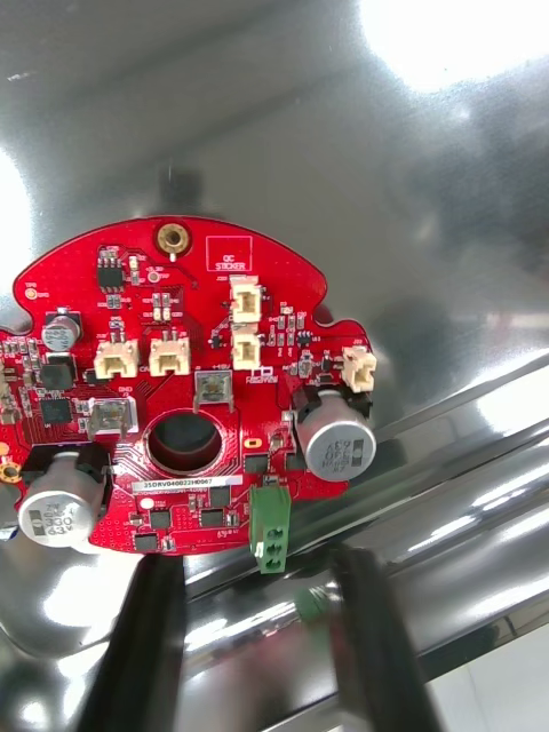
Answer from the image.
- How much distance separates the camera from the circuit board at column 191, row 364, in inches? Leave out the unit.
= 4.0
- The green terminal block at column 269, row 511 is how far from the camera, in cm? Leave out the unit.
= 11.2
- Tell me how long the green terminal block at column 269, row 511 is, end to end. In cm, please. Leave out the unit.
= 2.2
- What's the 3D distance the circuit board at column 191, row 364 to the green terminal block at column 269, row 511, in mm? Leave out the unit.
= 42
